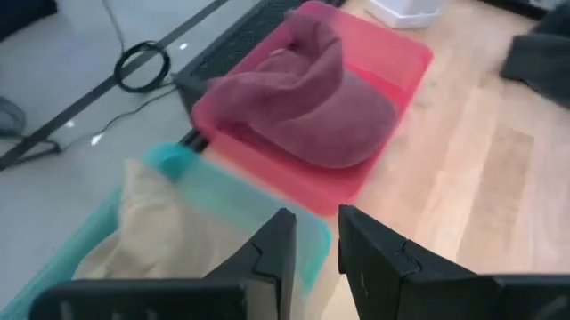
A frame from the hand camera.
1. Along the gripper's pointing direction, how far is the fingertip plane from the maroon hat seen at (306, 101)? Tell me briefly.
Roughly 7.9 inches.
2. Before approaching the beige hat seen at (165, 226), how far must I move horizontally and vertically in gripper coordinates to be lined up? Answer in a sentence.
Go 4.3 inches to the left and 2.8 inches down.
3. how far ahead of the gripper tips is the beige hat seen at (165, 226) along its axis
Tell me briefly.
About 4.0 inches along the axis.
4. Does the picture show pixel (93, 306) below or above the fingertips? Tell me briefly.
Pixel (93, 306) appears below the fingertips in the picture.
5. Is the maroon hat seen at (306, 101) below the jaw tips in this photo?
No.
